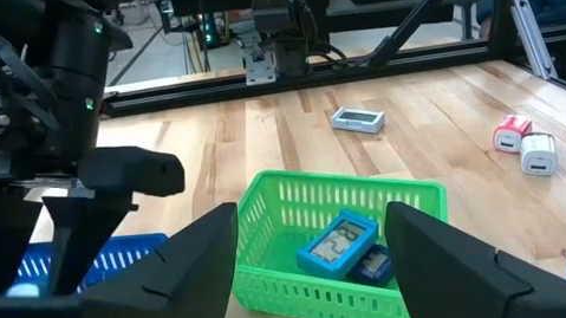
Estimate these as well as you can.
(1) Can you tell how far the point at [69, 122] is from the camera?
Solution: Approximately 20.1 centimetres.
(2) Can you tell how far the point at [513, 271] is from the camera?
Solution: Approximately 6.7 centimetres.
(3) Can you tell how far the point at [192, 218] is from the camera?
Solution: Approximately 38.4 centimetres.
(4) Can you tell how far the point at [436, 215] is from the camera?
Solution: Approximately 27.7 centimetres.
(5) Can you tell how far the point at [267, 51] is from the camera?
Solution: Approximately 65.7 centimetres.
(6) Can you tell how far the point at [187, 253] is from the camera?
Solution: Approximately 7.3 centimetres.
